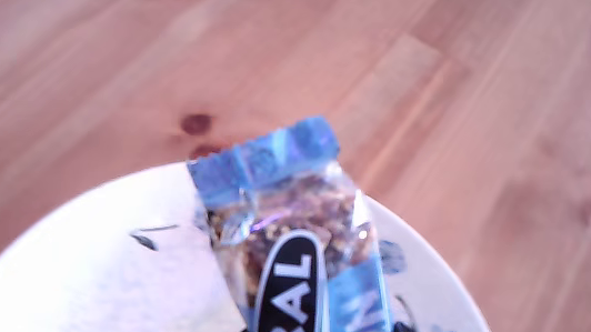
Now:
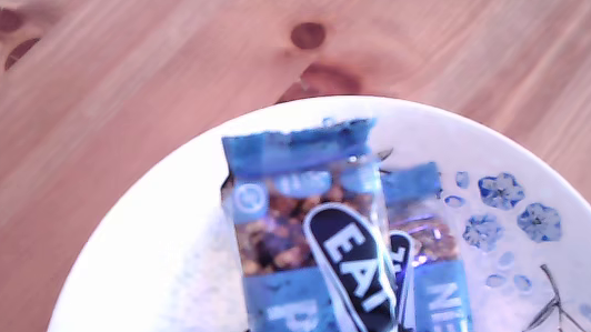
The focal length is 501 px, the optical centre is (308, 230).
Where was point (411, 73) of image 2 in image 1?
hidden
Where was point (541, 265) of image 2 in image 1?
[396, 295]
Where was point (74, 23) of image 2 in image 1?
out of view
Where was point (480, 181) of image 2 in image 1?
hidden
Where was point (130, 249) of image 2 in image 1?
[13, 298]
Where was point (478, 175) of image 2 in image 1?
hidden
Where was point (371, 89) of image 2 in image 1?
hidden
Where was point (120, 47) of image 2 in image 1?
[27, 138]
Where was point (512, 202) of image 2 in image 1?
hidden
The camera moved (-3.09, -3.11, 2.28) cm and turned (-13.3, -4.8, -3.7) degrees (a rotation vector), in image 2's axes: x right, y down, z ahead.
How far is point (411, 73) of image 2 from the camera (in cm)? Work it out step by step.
In image 1: hidden, so can't triangulate
Estimated depth ≈ 21.9 cm
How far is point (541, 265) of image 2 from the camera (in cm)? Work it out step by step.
In image 1: (396, 295)
Lens distortion: small
With the camera's turn undone = (396, 295) rotated by (13.3, 4.8, 3.7) degrees = (439, 185)
Shift in x = 439 - 541 = -102 px
Pixels from centre = 439 - 308 = 131 px
Depth = (focal length * move right - pixels from centre * move ahead) / shift = (501 * (-3.09) - 131 * 2.28) / (-102) = (-1548.09 - 298.68) / (-102) = -1846.77 / (-102) = 18.1 cm
